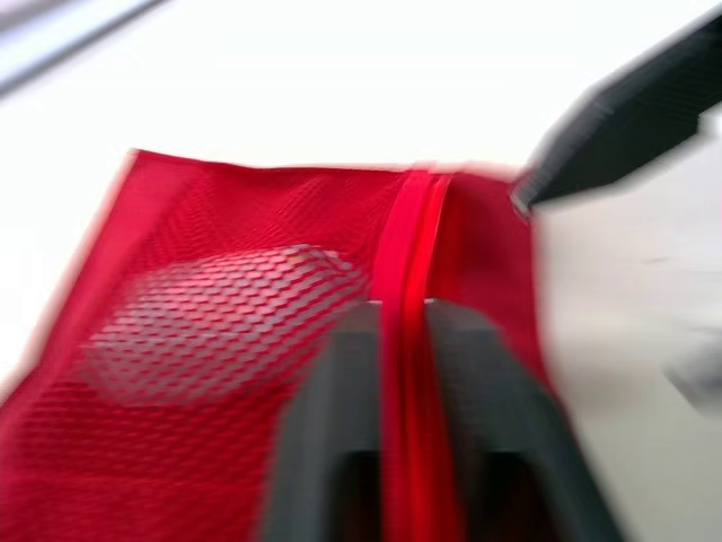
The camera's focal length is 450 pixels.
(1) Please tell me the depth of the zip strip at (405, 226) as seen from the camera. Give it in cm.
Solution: 12.0
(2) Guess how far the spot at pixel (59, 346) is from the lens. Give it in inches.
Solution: 5.6
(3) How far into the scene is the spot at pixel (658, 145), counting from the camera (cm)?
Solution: 11.1
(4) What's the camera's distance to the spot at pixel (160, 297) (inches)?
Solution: 5.3
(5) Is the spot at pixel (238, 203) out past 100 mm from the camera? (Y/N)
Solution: Y.
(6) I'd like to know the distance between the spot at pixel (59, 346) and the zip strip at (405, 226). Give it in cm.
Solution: 11.8
